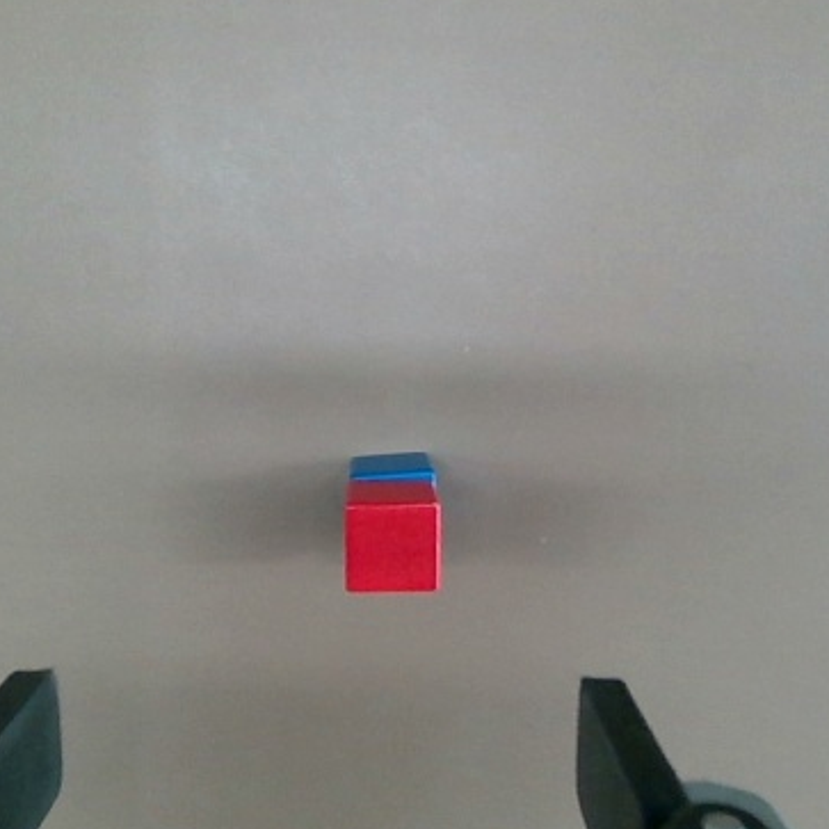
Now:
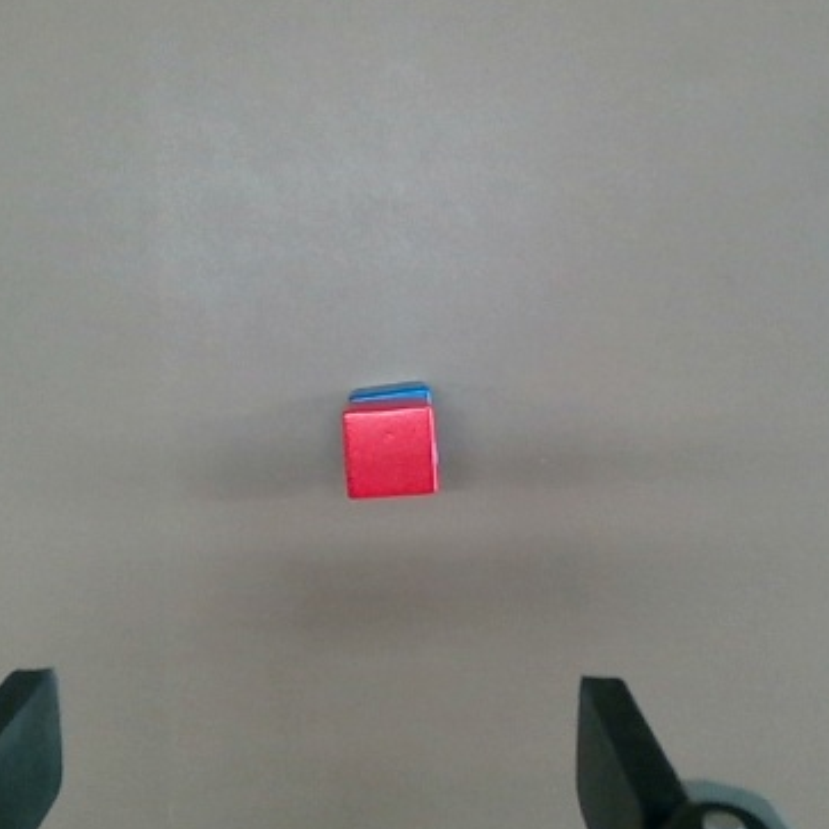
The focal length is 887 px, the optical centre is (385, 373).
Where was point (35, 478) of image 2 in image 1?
[15, 528]
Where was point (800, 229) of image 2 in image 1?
[825, 319]
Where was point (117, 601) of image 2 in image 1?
[95, 658]
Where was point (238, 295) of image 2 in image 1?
[239, 352]
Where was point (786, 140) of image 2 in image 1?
[819, 227]
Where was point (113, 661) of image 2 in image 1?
[88, 717]
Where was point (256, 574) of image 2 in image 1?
[242, 637]
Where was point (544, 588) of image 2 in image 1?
[535, 665]
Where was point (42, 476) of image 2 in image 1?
[22, 526]
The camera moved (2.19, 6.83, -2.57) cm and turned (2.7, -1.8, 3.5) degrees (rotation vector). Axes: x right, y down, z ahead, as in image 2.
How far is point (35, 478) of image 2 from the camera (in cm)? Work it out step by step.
Same point in image 1: (15, 528)
Lens distortion: small
Without the rotation = (15, 528) rotated by (-2.7, 1.8, -3.5) degrees = (55, 591)
Shift in y = 591 − 478 = 113 px
Pixels from centre = 591 − 373 = 218 px
Depth = (focal length × move down − pixels from centre × move ahead) / shift = (887 × 6.83 − 218 × (-2.57)) / 113 = (6058.21 − (-560.26)) / 113 = 6618.47 / 113 = 58.6 cm
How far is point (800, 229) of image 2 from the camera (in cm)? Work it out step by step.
Same point in image 1: (825, 319)
Lens distortion: small
Without the rotation = (825, 319) rotated by (-2.7, 1.8, -3.5) degrees = (856, 332)
Shift in y = 332 − 229 = 103 px
Pixels from centre = 332 − 373 = -41 px
Depth = (focal length × move down − pixels from centre × move ahead) / shift = (887 × 6.83 − (-41) × (-2.57)) / 103 = (6058.21 − 105.37) / 103 = 5952.84 / 103 = 57.8 cm
